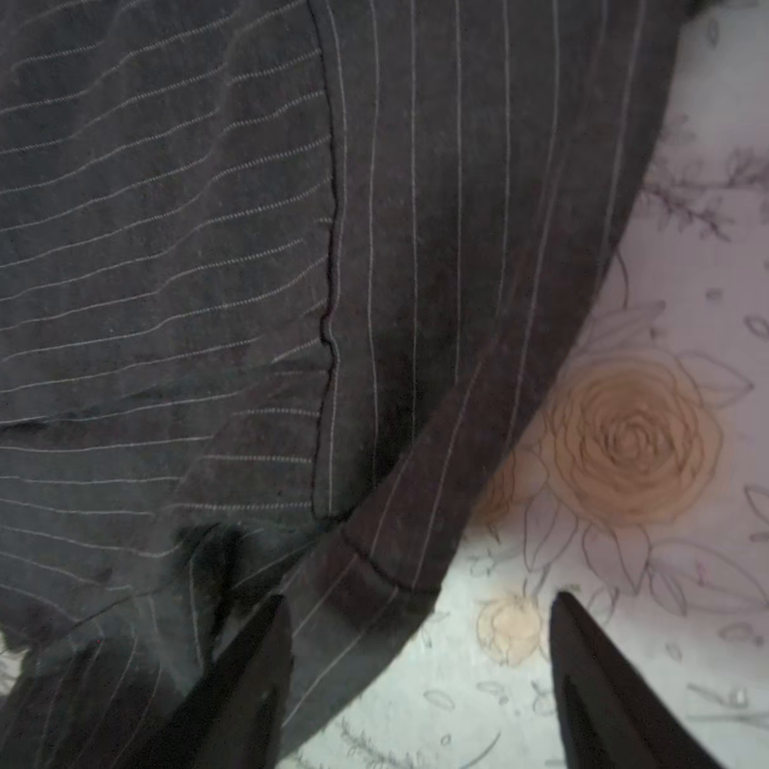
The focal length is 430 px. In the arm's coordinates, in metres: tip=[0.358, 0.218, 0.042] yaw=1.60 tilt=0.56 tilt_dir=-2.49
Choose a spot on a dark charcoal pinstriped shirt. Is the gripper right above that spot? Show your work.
Dark charcoal pinstriped shirt: pixel (212, 252)
Spot straight below the gripper: (449, 566)
Gap right in the image ≈ -0.073 m
Gap up in the image ≈ 0.085 m
Image right, in the arm's axes = (cos(yaw), sin(yaw)) = (cos(1.60), sin(1.60)) = (-0.029, 1.000)
Image up, in the arm's axes = (-sin(yaw), cos(yaw)) = (-1.000, -0.029)
Move = gap right × image right + gap up × image up = -0.073 × (-0.029, 1.000) + 0.085 × (-1.000, -0.029) = (-0.083, -0.075) m
Goal = tip + move = (0.358, 0.218) + (-0.083, -0.075) = (0.275, 0.143) m
Length of the move = √((-0.083)² + (-0.075)²) = 0.112 m
Lined up (within 0.02 m)? 0.112 ≥ 0.02, so no
